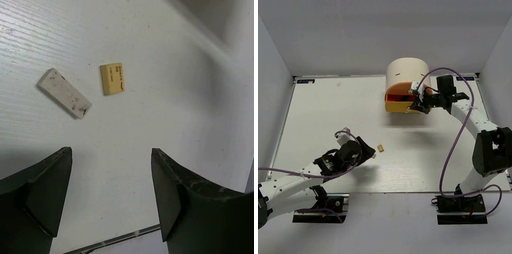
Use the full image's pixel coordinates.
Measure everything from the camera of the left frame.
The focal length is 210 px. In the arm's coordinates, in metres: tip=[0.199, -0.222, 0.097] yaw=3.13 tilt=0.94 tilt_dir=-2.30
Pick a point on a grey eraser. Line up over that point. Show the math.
Grey eraser: pixel (64, 100)
Going straight down, the gripper lands at: (57, 131)
Offset right in the image ≈ 0.004 m
Offset up in the image ≈ 0.032 m
Image right, in the arm's axes = (cos(yaw), sin(yaw)) = (cos(3.13), sin(3.13)) = (-1.000, 0.012)
Image up, in the arm's axes = (-sin(yaw), cos(yaw)) = (-0.012, -1.000)
Move = offset right · image right + offset up · image up = 0.004 · (-1.000, 0.012) + 0.032 · (-0.012, -1.000) = (-0.004, -0.032) m
New position = tip + move = (0.199, -0.222) + (-0.004, -0.032) = (0.195, -0.254) m
Distance to move = √((-0.004)² + (-0.032)²) = 0.032 m
Lined up already (within 0.02 m)? 0.032 ≥ 0.02, so no
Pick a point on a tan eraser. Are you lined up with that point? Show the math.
Tan eraser: pixel (112, 79)
Going straight down, the gripper lands at: (57, 131)
Offset right in the image ≈ 0.060 m
Offset up in the image ≈ 0.052 m
Image right, in the arm's axes = (cos(yaw), sin(yaw)) = (cos(3.13), sin(3.13)) = (-1.000, 0.012)
Image up, in the arm's axes = (-sin(yaw), cos(yaw)) = (-0.012, -1.000)
Move = offset right · image right + offset up · image up = 0.060 · (-1.000, 0.012) + 0.052 · (-0.012, -1.000) = (-0.061, -0.051) m
New position = tip + move = (0.199, -0.222) + (-0.061, -0.051) = (0.138, -0.273) m
Distance to move = √((-0.061)² + (-0.051)²) = 0.080 m
Lined up (within 0.02 m)? 0.080 ≥ 0.02, so no
